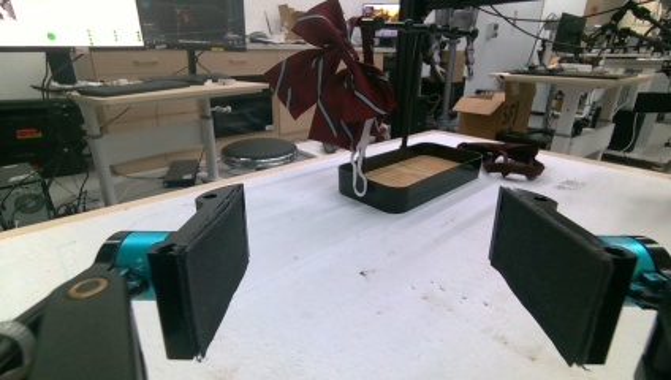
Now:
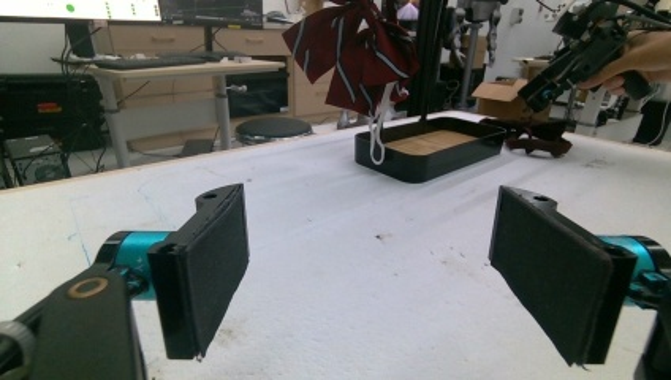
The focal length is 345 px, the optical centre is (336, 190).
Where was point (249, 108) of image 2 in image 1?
[234, 127]
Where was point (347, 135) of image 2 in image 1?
[331, 163]
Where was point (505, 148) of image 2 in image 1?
[483, 171]
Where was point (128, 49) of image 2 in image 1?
[111, 74]
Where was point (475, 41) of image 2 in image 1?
[454, 56]
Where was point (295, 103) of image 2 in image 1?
[279, 121]
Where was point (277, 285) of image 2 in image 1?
[266, 330]
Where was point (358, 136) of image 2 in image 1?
[341, 168]
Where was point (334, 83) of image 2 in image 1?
[316, 119]
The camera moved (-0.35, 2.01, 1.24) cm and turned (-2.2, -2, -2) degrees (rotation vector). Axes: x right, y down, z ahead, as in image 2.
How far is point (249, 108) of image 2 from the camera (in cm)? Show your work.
Same point in image 1: (234, 127)
Lens distortion: small
Corrected for the turn = (234, 127) rotated by (2.2, 2, 2) degrees = (249, 111)
Disparity in y = 111 - 108 = 3 px, too small to triangulate
Depth ≈ 284.1 cm
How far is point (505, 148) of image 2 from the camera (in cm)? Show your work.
Same point in image 1: (483, 171)
Lens distortion: small
Corrected for the turn = (483, 171) rotated by (2.2, 2, 2) degrees = (499, 163)
Disparity in y = 163 - 148 = 15 px
Pixels from centre = 163 - 190 = -27 px
Depth = (focal length · move down - pixels from centre · move ahead) / disparity = (345 · 2.01 - (-27) · 1.24) / 15 = (693.45 - (-33.48)) / 15 = 726.93 / 15 = 48.5 cm
